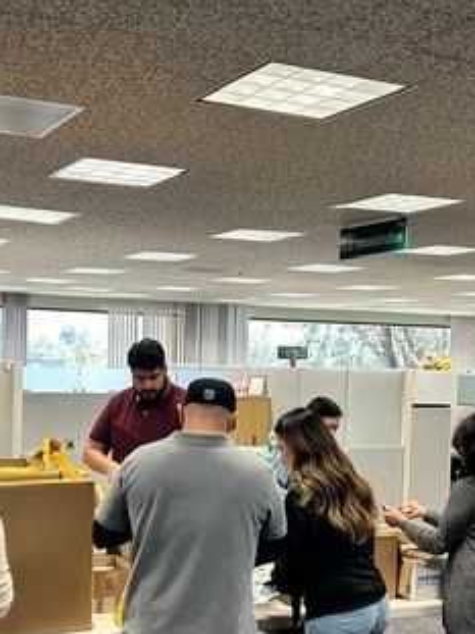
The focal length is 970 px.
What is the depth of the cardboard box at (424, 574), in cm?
356.6
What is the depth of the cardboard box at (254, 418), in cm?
660.9
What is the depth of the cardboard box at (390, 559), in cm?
355.7
